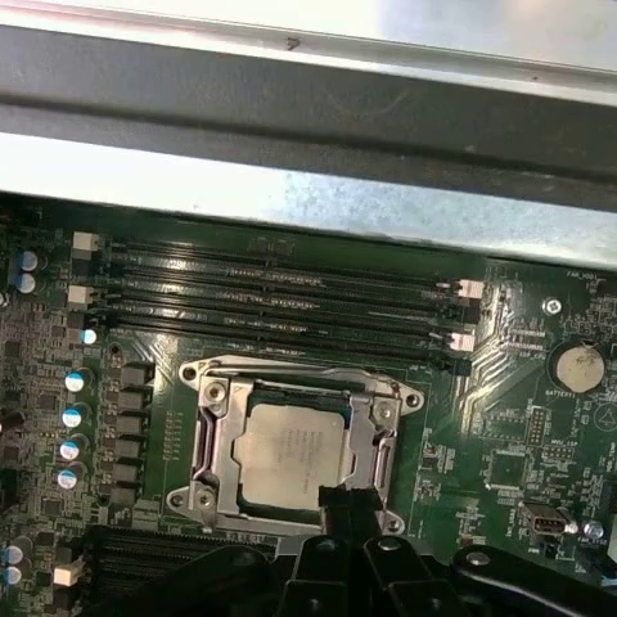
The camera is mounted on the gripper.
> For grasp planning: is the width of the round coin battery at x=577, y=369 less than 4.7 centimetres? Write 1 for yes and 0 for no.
1
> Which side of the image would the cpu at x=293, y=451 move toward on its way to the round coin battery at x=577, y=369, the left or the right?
right
